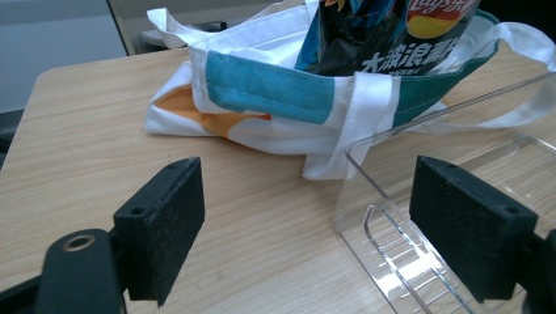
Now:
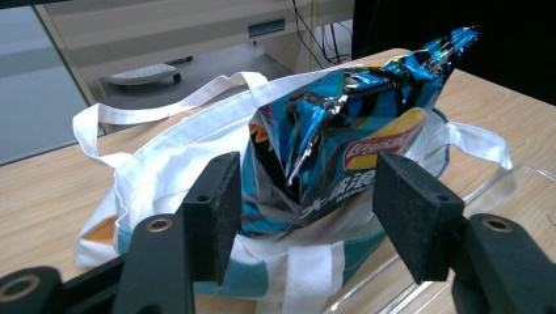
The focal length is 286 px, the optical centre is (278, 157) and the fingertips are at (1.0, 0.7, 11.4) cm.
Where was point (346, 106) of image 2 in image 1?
out of view
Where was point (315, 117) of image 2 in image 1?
out of view
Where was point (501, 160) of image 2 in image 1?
[548, 62]
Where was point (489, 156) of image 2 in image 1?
[536, 56]
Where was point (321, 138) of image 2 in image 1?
out of view
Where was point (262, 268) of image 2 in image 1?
[331, 83]
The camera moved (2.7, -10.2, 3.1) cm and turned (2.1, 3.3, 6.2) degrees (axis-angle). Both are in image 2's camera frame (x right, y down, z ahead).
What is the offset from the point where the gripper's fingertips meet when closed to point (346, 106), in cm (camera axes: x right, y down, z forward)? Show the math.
Match in image 1: out of view, so can't triangulate
Depth ≈ 14.5 cm
Right of the camera = (x - centre x) * depth / focal length = (346 - 278) * 14.5 / 286 = 3.4 cm
Down from the camera = (y - centre y) * depth / focal length = (106 - 157) * 14.5 / 286 = -2.6 cm
Offset = (right, down, depth) - fingertips = (3.4, -2.6, 14.5) - (1.0, 0.7, 11.4) = (2.4, -3.3, 3.1) cm
If I closed now, would that point be between the fingertips? no
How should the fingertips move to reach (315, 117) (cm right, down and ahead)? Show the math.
Match in image 1: out of view, so can't triangulate
Depth ≈ 14.2 cm
Right of the camera = (x - centre x) * depth / focal length = (315 - 278) * 14.2 / 286 = 1.8 cm
Down from the camera = (y - centre y) * depth / focal length = (117 - 157) * 14.2 / 286 = -2.0 cm
Offset = (right, down, depth) - fingertips = (1.8, -2.0, 14.2) - (1.0, 0.7, 11.4) = (0.8, -2.7, 2.8) cm
If I closed now, would that point be between the fingertips? no
